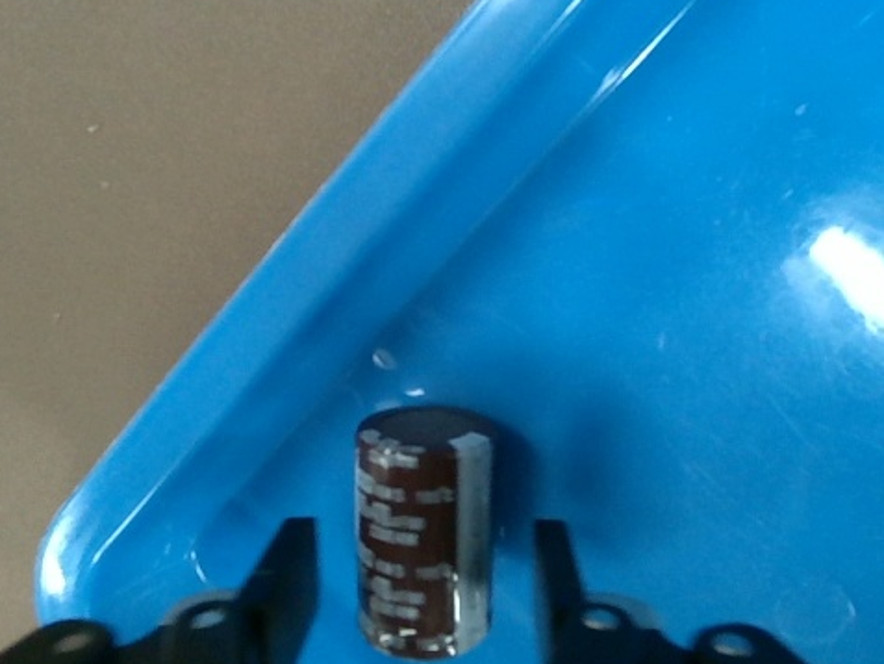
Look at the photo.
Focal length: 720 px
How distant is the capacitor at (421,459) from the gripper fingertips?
Close to 4.4 centimetres.

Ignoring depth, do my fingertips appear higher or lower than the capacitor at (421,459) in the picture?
In the picture, the fingertips appear lower than the capacitor at (421,459).

